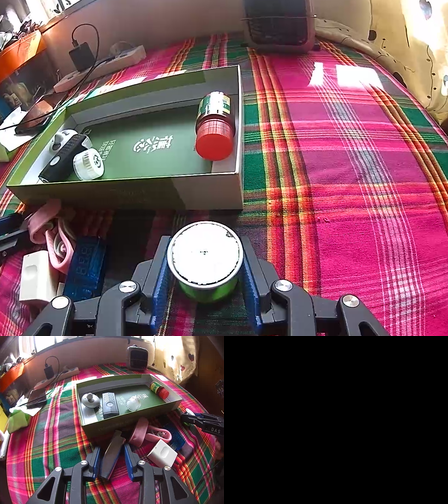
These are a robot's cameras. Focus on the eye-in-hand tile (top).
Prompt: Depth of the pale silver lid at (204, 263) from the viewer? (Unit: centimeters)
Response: 9.5

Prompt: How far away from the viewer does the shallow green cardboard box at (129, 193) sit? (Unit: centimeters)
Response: 14.7

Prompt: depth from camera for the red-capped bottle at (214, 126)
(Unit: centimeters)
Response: 15.8

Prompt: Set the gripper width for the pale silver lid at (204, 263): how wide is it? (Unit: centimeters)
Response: 3.4

